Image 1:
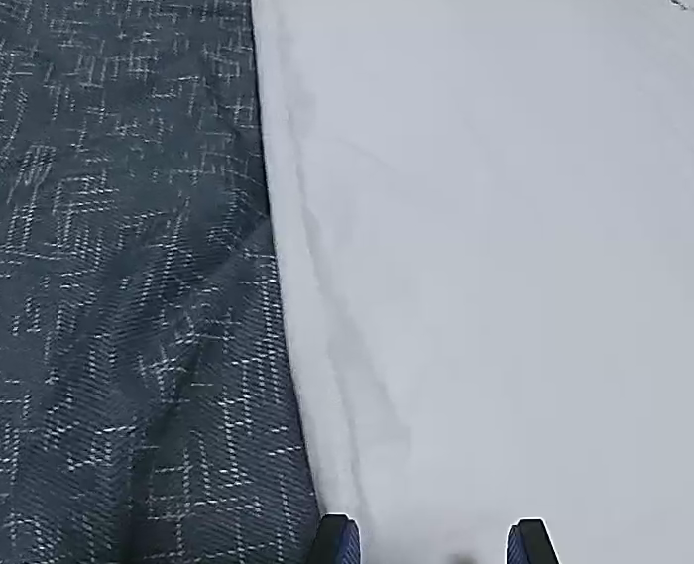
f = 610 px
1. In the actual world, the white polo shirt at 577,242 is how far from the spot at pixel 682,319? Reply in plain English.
Just about 0.06 m.
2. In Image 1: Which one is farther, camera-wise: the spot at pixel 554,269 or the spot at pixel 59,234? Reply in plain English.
The spot at pixel 554,269, it's more distant.
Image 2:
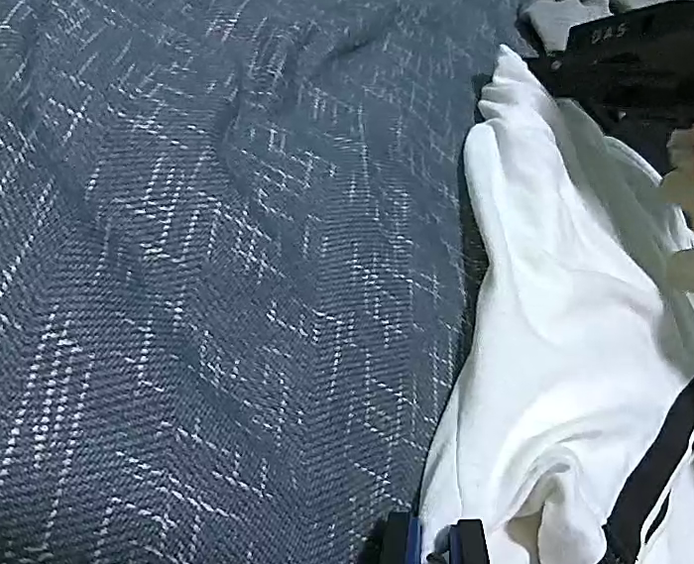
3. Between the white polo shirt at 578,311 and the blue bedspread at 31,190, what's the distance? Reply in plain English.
About 0.16 m.
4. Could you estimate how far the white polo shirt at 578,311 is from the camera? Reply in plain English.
About 0.19 m from the camera.
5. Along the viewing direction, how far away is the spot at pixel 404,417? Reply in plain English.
0.13 m, roughly.
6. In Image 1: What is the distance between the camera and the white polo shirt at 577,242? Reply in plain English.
Depth: 0.22 m.
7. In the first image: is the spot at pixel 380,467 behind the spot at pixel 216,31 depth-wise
No.
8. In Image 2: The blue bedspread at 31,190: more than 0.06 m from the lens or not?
Yes.
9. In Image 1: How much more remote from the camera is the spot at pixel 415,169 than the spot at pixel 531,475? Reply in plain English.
It's 0.05 m deeper.
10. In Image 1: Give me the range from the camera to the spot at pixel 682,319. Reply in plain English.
Roughly 0.22 m from the viewpoint.
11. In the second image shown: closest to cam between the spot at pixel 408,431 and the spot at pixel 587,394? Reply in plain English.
the spot at pixel 408,431
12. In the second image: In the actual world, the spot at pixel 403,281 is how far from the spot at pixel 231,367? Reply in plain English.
Roughly 0.06 m.
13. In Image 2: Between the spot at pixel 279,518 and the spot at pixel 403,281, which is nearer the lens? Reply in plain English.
The closer one is the spot at pixel 279,518.
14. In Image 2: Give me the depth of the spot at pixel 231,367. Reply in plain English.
About 0.11 m from the camera.
